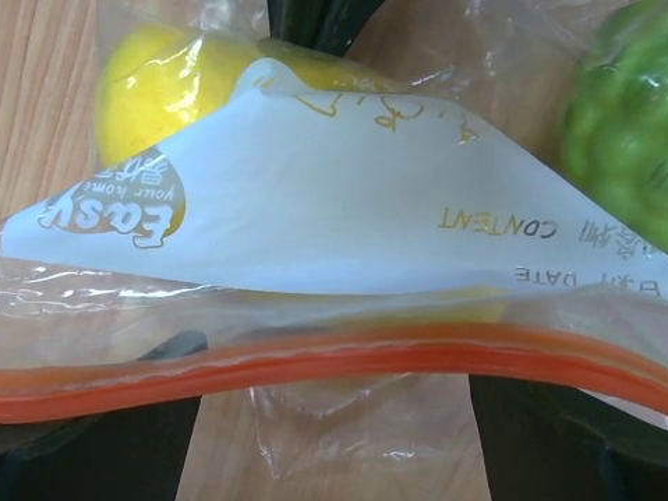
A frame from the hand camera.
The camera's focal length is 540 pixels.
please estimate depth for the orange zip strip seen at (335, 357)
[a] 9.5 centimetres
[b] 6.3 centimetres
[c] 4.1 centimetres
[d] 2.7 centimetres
a

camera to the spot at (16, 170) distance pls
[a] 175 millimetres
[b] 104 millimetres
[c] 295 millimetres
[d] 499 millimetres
a

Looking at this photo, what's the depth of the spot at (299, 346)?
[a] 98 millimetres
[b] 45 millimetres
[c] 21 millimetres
a

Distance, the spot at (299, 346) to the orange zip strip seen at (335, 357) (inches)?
0.3 inches

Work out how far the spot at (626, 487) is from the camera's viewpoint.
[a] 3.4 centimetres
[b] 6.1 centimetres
b

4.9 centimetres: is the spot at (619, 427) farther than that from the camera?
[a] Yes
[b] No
a

